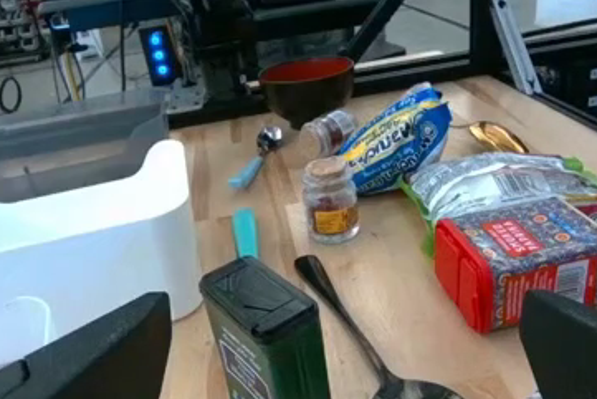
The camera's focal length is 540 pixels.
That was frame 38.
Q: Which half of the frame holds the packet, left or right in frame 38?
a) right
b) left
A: a
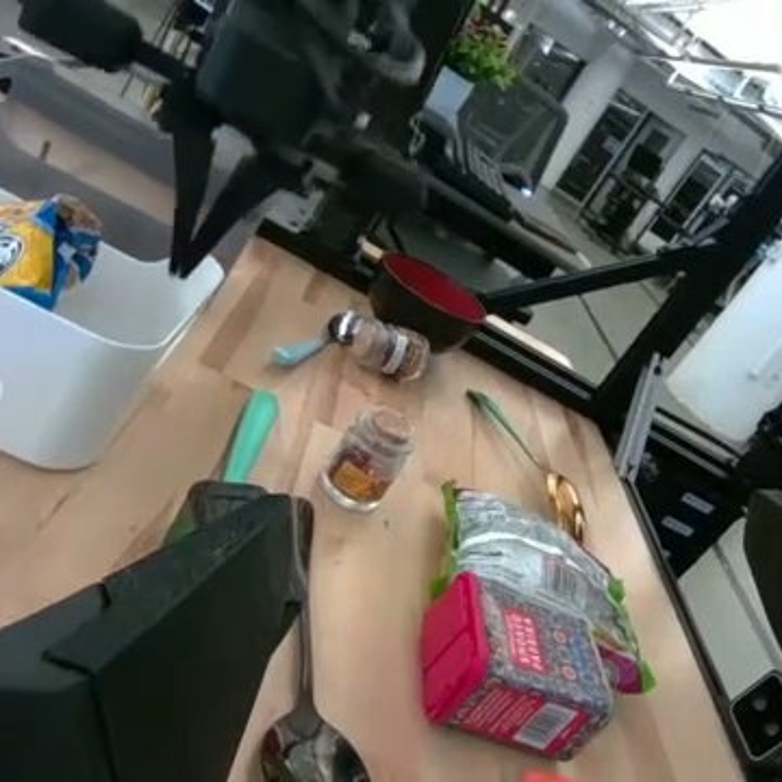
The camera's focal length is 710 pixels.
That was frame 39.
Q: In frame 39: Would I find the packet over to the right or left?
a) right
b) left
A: b
